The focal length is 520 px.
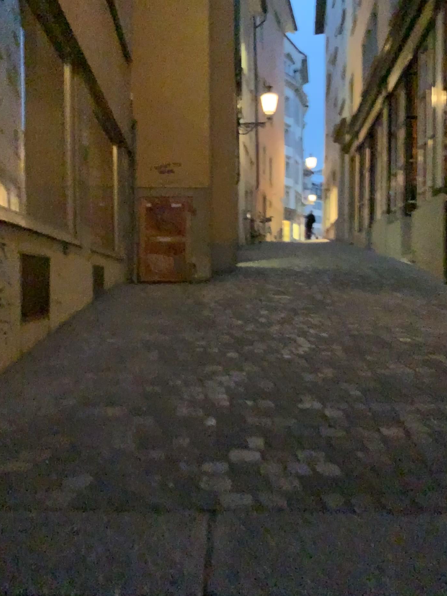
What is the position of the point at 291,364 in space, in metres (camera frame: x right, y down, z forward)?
(0.40, 0.39, 3.05)

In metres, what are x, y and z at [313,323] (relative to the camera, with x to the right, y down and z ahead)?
(0.76, 0.22, 4.34)

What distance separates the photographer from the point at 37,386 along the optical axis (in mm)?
2625

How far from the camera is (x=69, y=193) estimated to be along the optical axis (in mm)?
4720

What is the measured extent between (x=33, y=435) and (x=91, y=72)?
11.9 feet

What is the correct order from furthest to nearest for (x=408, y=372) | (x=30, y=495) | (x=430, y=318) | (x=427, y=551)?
1. (x=430, y=318)
2. (x=408, y=372)
3. (x=30, y=495)
4. (x=427, y=551)

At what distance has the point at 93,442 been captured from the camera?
6.40 feet

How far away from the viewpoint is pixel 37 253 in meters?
3.18

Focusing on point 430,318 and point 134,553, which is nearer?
point 134,553

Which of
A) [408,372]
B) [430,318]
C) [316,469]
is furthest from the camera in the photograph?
[430,318]

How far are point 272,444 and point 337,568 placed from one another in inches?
29.6

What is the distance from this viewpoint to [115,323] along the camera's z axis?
4209 millimetres

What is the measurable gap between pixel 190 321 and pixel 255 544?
316cm

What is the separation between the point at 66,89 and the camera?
4618 millimetres

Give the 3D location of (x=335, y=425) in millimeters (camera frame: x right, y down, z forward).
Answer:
(460, 524, 2133)

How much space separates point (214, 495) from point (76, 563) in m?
0.47

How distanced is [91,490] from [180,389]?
1.04m

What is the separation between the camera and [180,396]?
2497 mm

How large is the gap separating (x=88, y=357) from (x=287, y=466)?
1782 millimetres

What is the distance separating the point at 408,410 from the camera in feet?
7.54

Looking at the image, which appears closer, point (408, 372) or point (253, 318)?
point (408, 372)

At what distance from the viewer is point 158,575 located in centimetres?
118

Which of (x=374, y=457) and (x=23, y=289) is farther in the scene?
(x=23, y=289)
